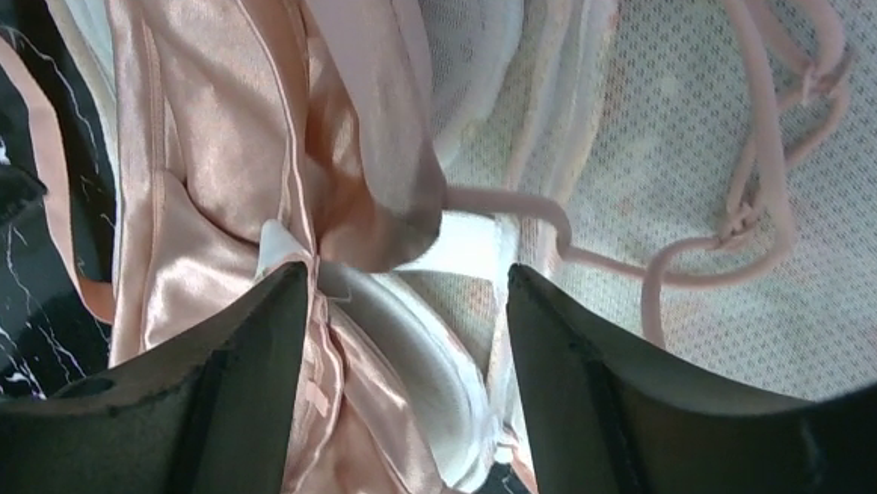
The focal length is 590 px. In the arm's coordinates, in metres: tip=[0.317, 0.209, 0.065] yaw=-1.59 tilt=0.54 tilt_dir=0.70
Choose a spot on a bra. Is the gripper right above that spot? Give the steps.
Bra: at (209, 104)
Where the gripper would land: (447, 217)
Gap right in the image ≈ -0.065 m
Gap up in the image ≈ 0.034 m
Image right, in the arm's axes = (cos(yaw), sin(yaw)) = (cos(-1.59), sin(-1.59)) = (-0.019, -1.000)
Image up, in the arm's axes = (-sin(yaw), cos(yaw)) = (1.000, -0.019)
Move = gap right × image right + gap up × image up = -0.065 × (-0.019, -1.000) + 0.034 × (1.000, -0.019) = (0.035, 0.064) m
Goal = tip + move = (0.317, 0.209) + (0.035, 0.064) = (0.352, 0.273) m
Length of the move = √(0.035² + 0.064²) = 0.073 m
Lined up (within 0.02 m)? 0.073 ≥ 0.02, so no
